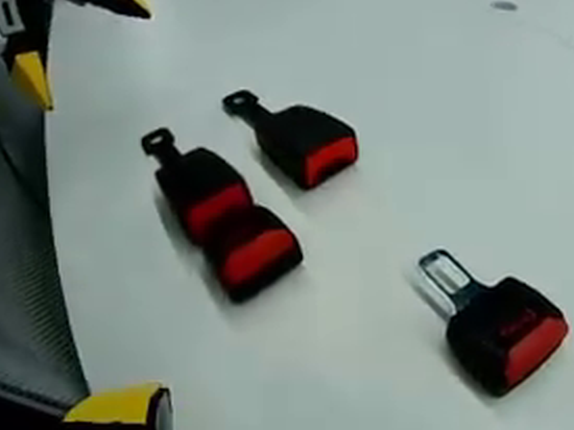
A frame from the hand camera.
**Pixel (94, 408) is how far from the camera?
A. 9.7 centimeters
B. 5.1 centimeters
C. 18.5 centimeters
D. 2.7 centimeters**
A.

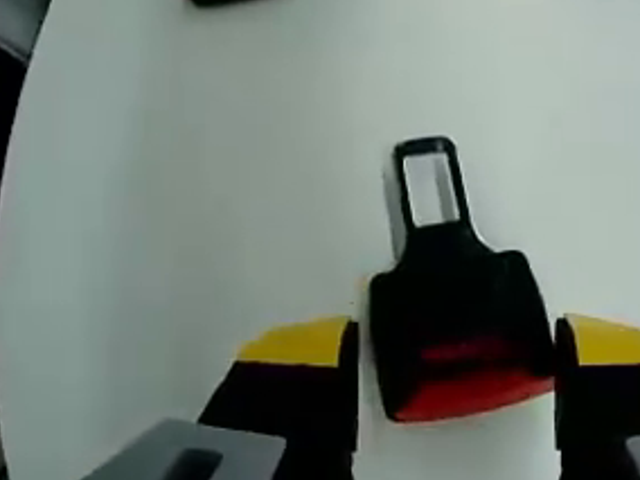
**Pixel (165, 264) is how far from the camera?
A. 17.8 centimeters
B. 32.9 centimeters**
A.

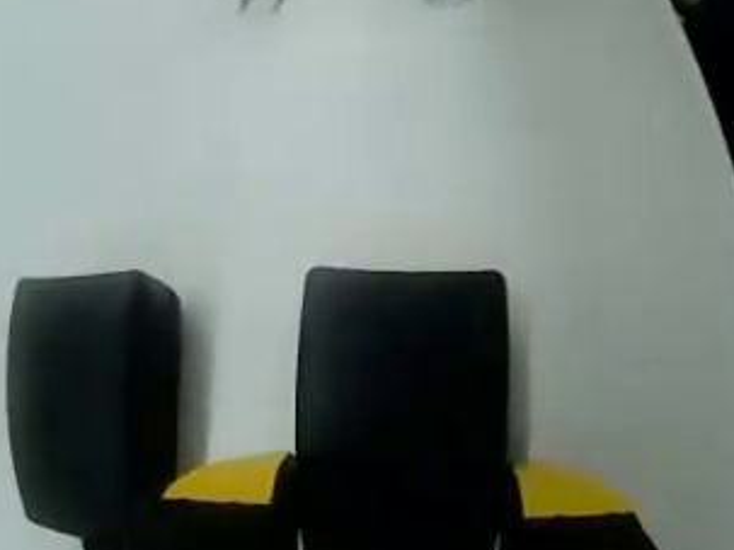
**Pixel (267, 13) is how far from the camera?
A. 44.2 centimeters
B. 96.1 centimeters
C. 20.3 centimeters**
C.

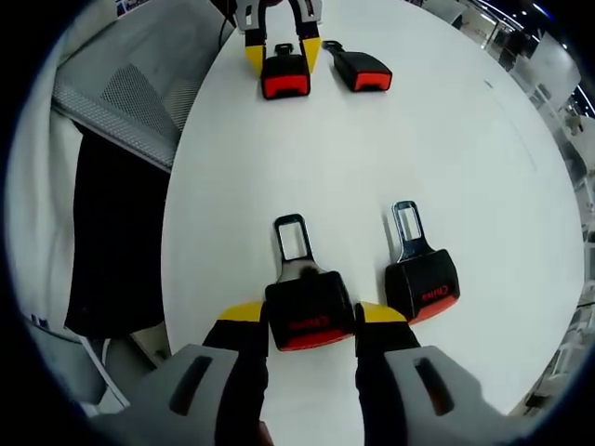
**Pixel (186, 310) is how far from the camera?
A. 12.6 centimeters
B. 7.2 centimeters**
A.

